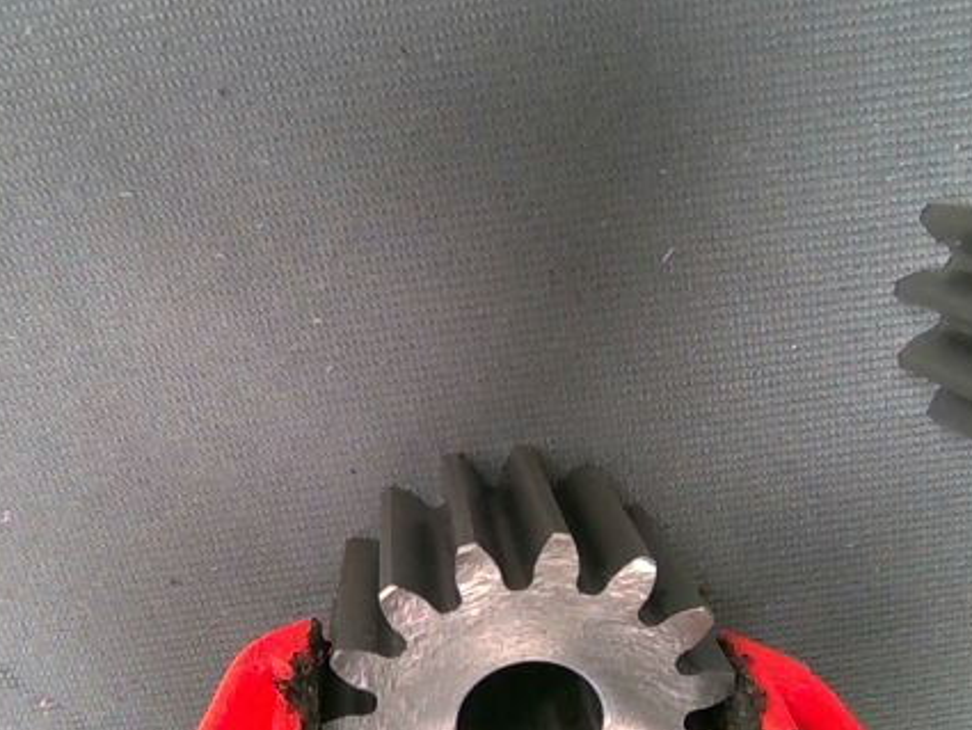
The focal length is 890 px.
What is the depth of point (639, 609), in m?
0.083
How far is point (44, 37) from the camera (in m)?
0.088
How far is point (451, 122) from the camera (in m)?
0.092
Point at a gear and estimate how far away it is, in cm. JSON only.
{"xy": [513, 632], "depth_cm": 8.0}
